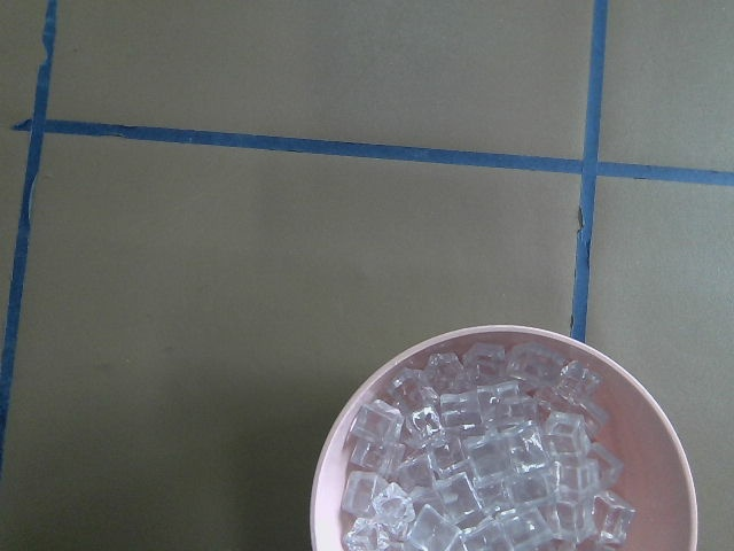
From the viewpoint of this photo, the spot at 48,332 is 385 millimetres away.
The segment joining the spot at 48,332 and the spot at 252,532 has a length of 206 millimetres.
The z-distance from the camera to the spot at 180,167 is 388 millimetres.
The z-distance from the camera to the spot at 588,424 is 320 millimetres.
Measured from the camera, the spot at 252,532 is 375 millimetres away.
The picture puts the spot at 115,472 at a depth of 379 millimetres.
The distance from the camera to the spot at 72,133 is 390 millimetres.
